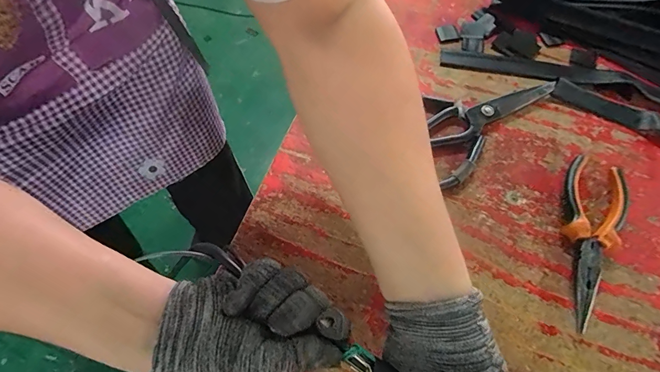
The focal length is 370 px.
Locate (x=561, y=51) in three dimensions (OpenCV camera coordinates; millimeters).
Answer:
(273, -158, 436)

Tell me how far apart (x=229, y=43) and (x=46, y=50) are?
3.703ft

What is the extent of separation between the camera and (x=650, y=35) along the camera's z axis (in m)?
0.43

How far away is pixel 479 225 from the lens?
1.103 feet

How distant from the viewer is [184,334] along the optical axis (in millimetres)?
217

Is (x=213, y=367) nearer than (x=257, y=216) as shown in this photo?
Yes

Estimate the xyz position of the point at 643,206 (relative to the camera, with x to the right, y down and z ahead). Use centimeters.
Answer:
(29.6, 1.9, 34.8)

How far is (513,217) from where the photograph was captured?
13.33 inches

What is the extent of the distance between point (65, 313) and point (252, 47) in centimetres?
138.3

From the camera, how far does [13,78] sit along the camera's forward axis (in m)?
0.38

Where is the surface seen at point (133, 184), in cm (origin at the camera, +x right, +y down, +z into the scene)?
(-31.6, -0.3, 59.3)

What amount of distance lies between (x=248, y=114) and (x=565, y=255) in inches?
45.48

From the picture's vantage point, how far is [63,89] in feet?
1.45

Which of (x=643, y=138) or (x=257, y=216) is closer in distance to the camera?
(x=257, y=216)

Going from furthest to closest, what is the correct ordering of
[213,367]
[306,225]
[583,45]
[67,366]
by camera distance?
[67,366] → [583,45] → [306,225] → [213,367]

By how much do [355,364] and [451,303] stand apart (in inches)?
2.93

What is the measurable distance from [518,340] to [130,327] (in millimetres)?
280

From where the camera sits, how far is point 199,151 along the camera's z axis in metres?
0.63

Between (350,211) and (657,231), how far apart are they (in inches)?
11.76

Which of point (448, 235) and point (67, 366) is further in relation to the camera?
point (67, 366)

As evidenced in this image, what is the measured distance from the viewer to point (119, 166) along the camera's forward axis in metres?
0.56

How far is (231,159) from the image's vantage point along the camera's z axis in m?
0.82

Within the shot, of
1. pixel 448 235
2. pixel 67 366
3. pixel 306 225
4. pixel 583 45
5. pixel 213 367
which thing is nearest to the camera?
pixel 213 367
